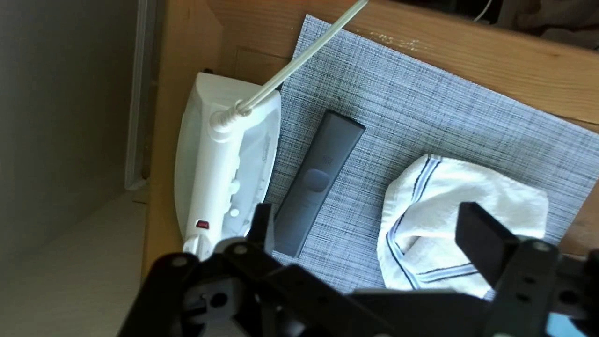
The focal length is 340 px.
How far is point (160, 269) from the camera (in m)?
0.10
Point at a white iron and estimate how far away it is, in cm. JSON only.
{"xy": [210, 168], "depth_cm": 30.1}
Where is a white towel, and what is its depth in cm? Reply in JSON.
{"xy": [496, 187], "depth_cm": 43.8}
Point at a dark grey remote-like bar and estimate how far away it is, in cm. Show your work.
Location: (318, 183)
Edges: (279, 251), (346, 117)
Size in pixels = √((346 - 279)² + (251 - 117)²) = 150 px
Actual size ≈ 19.0 cm
Distance from the camera = focal length · actual size / size in pixels = 340 · 19.0 / 150 = 43.1 cm
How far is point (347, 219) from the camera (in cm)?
46.3
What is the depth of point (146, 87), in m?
0.97
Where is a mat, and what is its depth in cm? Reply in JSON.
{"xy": [364, 80], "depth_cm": 41.5}
